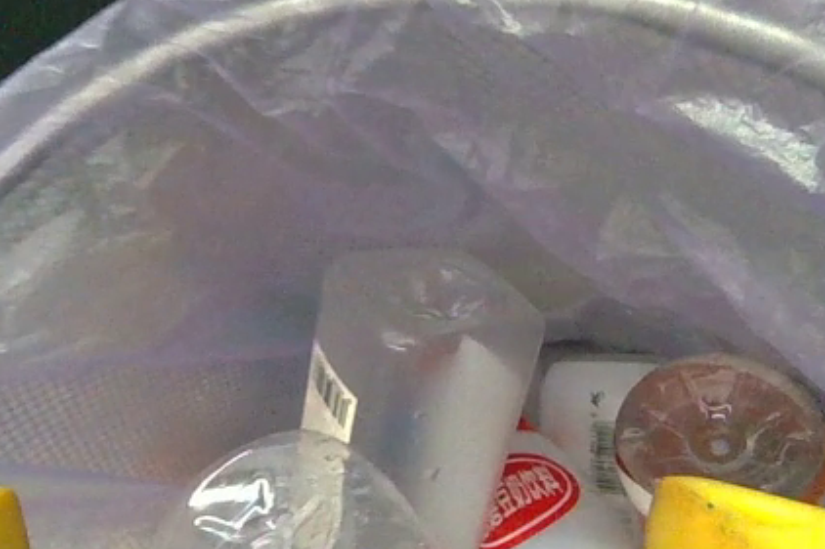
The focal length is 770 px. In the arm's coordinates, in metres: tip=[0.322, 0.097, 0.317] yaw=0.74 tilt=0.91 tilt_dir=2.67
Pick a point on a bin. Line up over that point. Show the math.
Bin: pixel (720, 118)
Spot straight below the gripper: (565, 530)
Error right in the image ≈ 0.054 m
Error up in the image ≈ 0.058 m
Image right, in the arm's axes = (cos(yaw), sin(yaw)) = (cos(0.74), sin(0.74)) = (0.738, 0.674)
Image up, in the arm's axes = (-sin(yaw), cos(yaw)) = (-0.674, 0.738)
Move = error right × image right + error up × image up = 0.054 × (0.738, 0.674) + 0.058 × (-0.674, 0.738) = (0.001, 0.079) m
Goal = tip + move = (0.322, 0.097) + (0.001, 0.079) = (0.323, 0.176) m
Distance to move = √(0.001² + 0.079²) = 0.079 m
Already lined up (within 0.02 m)? 0.079 ≥ 0.02, so no
